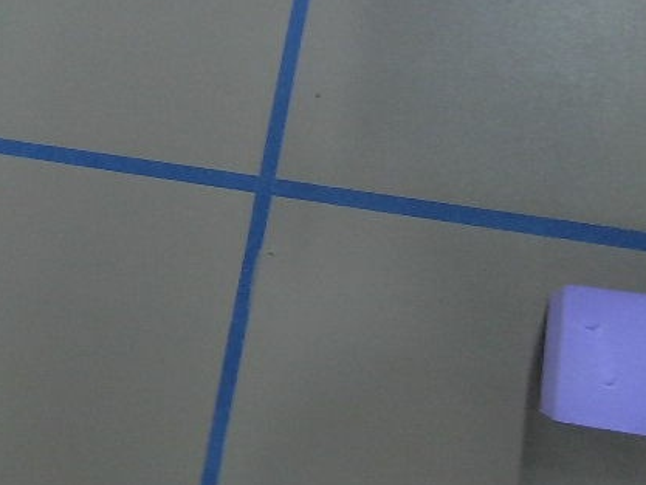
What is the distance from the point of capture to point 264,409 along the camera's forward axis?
39.6cm

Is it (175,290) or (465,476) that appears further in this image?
(175,290)

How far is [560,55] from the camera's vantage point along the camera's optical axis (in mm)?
397

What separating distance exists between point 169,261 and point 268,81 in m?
0.122

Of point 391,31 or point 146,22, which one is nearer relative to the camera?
point 391,31

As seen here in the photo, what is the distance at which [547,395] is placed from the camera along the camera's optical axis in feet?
1.104

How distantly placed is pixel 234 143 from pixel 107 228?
93mm

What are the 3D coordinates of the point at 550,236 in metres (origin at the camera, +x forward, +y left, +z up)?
(0.383, -0.121, 0.003)

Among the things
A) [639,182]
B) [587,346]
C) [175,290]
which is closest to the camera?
[587,346]

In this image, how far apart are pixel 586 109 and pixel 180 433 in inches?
11.30

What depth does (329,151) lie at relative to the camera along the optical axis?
1.353ft

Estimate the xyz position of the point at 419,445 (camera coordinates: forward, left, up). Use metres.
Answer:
(0.378, -0.051, -0.108)

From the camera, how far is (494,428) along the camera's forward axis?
37.3cm

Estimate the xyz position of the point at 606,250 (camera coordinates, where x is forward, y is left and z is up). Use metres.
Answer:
(0.376, -0.148, -0.004)

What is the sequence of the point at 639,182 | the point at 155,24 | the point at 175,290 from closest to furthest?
the point at 639,182 → the point at 175,290 → the point at 155,24

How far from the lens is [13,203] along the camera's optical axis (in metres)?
0.443

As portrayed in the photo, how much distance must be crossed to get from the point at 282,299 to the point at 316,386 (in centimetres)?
5.2

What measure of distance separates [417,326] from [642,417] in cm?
12.2

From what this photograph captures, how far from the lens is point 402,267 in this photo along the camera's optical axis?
395 millimetres

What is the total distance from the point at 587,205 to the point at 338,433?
18.1cm

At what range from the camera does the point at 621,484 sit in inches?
14.09

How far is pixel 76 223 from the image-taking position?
1.423ft

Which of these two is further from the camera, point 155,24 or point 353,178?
point 155,24
